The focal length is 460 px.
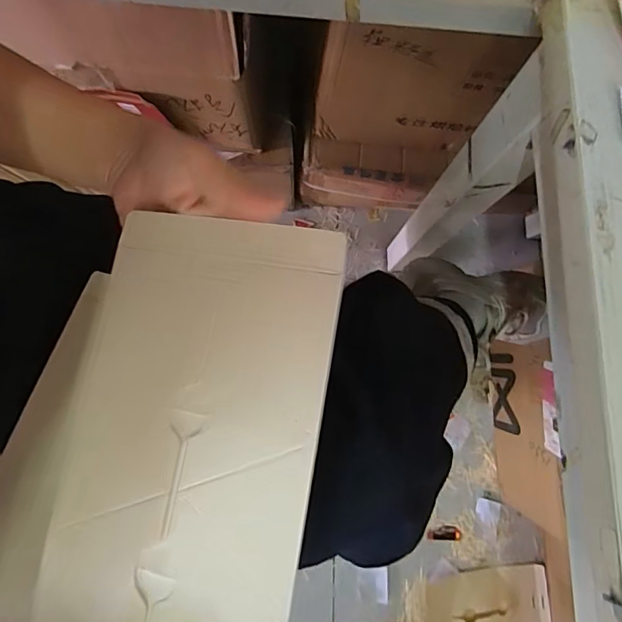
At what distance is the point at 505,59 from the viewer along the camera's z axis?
451 mm

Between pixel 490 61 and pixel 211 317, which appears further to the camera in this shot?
pixel 490 61

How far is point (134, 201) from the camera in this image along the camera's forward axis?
25.6cm

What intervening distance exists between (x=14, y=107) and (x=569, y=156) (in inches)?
12.67

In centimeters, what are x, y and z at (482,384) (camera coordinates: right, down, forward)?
(35.4, 14.1, 94.5)

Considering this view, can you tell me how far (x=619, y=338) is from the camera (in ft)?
0.773

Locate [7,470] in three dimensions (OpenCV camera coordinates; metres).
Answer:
(-0.192, 0.097, 0.331)

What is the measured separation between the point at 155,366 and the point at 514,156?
0.313m

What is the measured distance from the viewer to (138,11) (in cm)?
43.6

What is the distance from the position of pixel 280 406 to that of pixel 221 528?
58mm

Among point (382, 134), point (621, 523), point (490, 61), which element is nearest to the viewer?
point (621, 523)

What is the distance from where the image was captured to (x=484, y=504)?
93.1cm

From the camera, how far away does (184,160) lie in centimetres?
22.9

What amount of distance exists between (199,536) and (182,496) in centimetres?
1.9

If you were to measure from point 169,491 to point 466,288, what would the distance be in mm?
480

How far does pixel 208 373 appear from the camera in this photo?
231mm

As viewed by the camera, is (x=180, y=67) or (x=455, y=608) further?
(x=455, y=608)

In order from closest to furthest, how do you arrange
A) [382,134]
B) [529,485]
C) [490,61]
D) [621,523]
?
[621,523]
[490,61]
[382,134]
[529,485]

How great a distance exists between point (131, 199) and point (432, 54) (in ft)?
1.231

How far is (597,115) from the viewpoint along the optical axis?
0.237 metres

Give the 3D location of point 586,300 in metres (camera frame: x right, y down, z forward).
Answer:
(0.152, -0.007, 0.243)

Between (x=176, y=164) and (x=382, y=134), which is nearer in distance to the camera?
(x=176, y=164)

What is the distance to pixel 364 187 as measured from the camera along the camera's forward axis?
2.503 feet
